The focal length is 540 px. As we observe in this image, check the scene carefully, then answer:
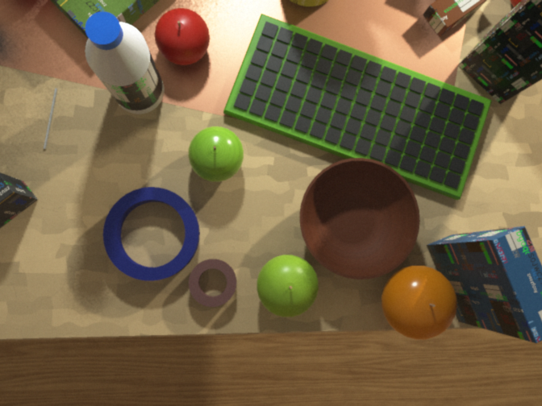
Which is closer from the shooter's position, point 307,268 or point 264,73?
point 307,268

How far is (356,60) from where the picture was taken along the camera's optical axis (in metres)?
0.648

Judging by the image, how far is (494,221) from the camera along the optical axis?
65.5 cm

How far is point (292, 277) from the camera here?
1.876 ft

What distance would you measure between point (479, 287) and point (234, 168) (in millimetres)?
285

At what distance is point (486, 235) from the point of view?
519 mm

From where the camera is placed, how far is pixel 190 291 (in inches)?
23.89

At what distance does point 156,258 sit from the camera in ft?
2.057

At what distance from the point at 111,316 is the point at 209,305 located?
11.4 cm

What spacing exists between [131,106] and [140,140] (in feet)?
0.147

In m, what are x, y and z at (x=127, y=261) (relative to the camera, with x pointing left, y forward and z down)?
(0.159, 0.601, 0.065)

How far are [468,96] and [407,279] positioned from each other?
24.4cm

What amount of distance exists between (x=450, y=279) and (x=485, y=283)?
86 millimetres

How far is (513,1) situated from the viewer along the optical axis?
663 millimetres

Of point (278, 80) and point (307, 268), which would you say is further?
point (278, 80)

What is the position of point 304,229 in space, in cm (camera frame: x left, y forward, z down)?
(-3.7, 60.2, 2.9)

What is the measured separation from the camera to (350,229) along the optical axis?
0.640m

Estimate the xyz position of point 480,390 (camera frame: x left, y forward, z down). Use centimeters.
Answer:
(-56.2, 144.5, 50.3)

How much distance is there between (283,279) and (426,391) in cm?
104.3

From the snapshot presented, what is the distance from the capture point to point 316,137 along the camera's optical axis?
0.639 m
